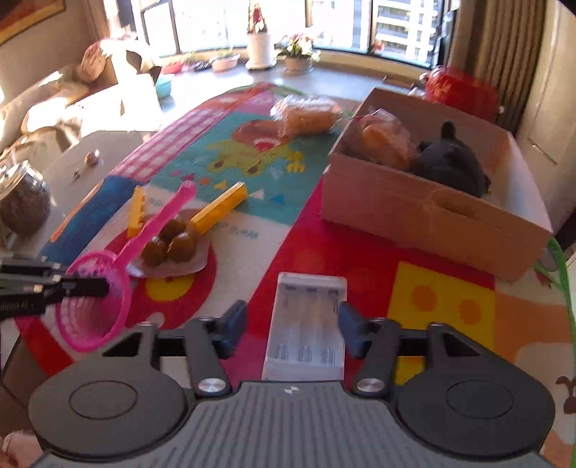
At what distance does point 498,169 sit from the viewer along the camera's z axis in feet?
0.917

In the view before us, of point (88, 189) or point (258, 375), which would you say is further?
point (88, 189)

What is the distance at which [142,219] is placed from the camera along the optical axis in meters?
0.244

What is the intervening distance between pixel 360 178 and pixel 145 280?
19.8 centimetres

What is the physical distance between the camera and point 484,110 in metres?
0.617

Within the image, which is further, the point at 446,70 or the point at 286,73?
the point at 286,73

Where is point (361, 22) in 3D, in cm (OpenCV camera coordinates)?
(70.1, -227.8, 200.7)

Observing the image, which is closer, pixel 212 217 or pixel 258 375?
pixel 258 375

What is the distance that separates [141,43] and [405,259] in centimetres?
192.5

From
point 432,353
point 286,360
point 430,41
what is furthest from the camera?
point 430,41

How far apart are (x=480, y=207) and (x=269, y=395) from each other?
0.626ft

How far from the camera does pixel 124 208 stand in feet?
0.876

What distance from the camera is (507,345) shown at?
156 millimetres

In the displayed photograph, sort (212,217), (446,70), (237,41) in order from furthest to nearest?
1. (237,41)
2. (446,70)
3. (212,217)

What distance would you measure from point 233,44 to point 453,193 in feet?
11.712

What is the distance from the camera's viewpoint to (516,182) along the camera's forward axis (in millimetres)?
218

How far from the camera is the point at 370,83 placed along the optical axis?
6.815 feet

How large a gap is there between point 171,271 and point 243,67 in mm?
3101

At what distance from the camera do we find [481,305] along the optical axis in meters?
0.183

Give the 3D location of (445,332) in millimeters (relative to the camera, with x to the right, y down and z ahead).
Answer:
(52, 30, 78)

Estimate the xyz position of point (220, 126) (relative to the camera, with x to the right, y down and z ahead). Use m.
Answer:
(-0.112, -0.179, 0.373)

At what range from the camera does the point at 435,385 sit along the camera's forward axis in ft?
0.173

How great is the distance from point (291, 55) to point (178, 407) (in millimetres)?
2841
